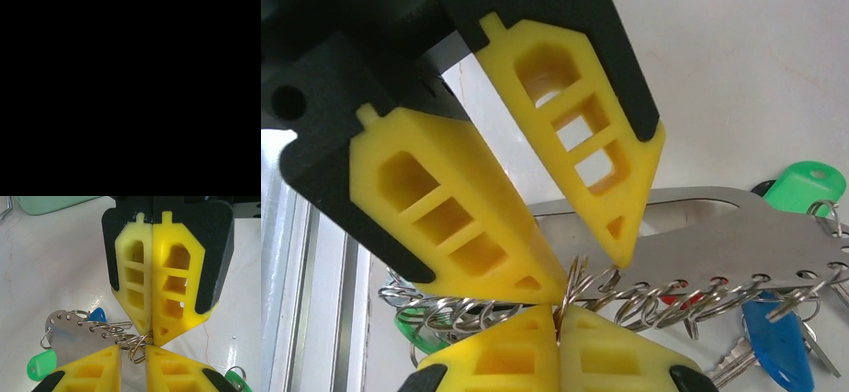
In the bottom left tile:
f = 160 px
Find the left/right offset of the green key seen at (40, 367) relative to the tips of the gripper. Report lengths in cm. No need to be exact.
Measured left/right from the fingertips, the green key seen at (40, 367) sits 8 centimetres to the left.
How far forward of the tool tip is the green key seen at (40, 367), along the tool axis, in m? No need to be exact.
Counting only the direction the gripper points, the green key seen at (40, 367) is ahead of the jaw tips by 0.03 metres.
